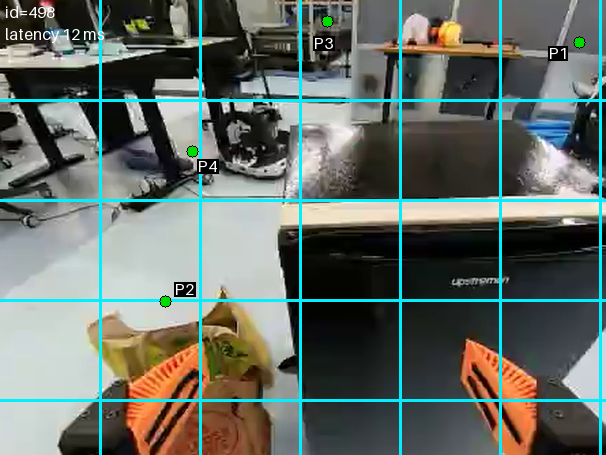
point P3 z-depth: 5.47m
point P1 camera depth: 2.48m
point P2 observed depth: 1.39m
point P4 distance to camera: 2.88m
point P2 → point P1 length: 3.34m
